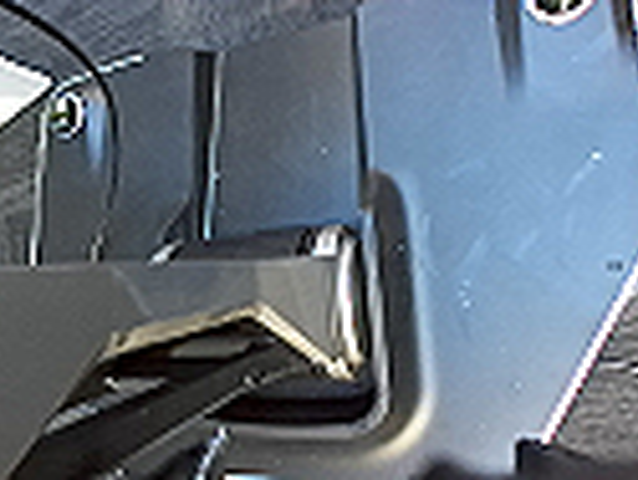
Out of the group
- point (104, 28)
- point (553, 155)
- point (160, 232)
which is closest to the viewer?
point (553, 155)

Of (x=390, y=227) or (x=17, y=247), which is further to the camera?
(x=17, y=247)

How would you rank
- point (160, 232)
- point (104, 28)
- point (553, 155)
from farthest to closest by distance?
point (104, 28) > point (160, 232) > point (553, 155)

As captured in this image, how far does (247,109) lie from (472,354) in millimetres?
341

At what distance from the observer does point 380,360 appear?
382 millimetres

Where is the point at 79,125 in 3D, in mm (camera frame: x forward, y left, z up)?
(529, 292, 140)

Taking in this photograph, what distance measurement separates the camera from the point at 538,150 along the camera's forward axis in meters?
0.379

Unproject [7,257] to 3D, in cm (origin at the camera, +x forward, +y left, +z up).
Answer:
(87.6, 63.4, -3.6)

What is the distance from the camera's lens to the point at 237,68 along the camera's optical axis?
0.512 meters

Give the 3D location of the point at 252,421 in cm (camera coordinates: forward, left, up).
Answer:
(40.8, 6.2, -16.8)

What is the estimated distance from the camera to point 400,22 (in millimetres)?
432

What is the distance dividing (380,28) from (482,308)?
11.07 inches

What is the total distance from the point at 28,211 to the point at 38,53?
0.311m

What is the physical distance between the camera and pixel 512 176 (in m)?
0.382

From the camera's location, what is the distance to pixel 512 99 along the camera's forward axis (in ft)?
1.283

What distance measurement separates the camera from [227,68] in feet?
1.697

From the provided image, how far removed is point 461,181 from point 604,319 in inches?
5.96

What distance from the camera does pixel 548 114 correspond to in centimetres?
38.1

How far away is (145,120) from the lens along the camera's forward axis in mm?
508

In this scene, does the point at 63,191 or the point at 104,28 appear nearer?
the point at 63,191

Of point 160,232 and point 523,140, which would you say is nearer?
point 523,140

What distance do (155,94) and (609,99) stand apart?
45.0cm

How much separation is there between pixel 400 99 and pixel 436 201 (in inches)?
4.10
